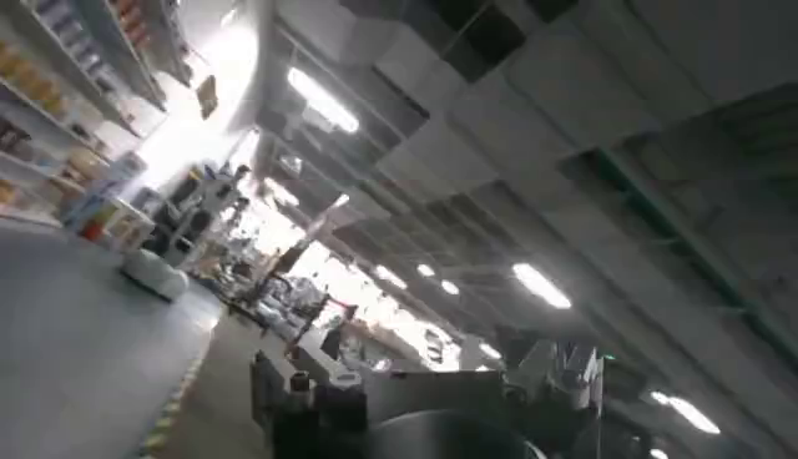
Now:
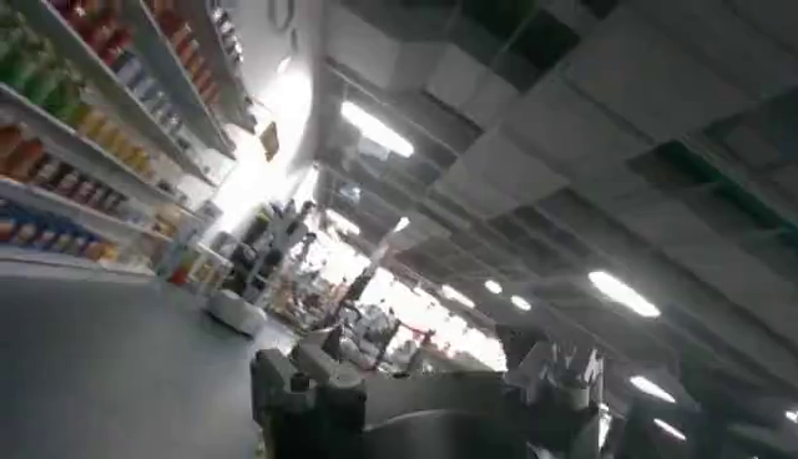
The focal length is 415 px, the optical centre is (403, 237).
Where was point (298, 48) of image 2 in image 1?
[246, 1]
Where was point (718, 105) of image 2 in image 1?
[635, 121]
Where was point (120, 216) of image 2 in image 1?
[21, 156]
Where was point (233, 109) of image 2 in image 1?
[166, 55]
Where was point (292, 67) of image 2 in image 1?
[237, 21]
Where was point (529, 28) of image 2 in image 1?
[481, 21]
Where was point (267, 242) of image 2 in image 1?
[195, 203]
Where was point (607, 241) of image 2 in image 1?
[532, 236]
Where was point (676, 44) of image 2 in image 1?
[606, 59]
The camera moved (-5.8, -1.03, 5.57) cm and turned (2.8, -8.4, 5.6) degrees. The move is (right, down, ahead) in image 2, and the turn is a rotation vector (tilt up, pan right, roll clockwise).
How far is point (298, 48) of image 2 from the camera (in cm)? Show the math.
Same point in image 1: (246, 1)
Lens distortion: small
With the camera's turn undone = (246, 1) rotated by (-2.8, 8.4, -5.6) degrees = (296, 49)
Disparity in x = 296 - 298 = -2 px, too small to triangulate
Depth ~ 517.1 cm
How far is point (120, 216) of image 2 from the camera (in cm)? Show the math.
Same point in image 1: (21, 156)
Lens distortion: small
With the camera's turn undone = (21, 156) rotated by (-2.8, 8.4, -5.6) degrees = (118, 215)
Disparity in x = 118 - 120 = -2 px, too small to triangulate
Depth ~ 327.9 cm
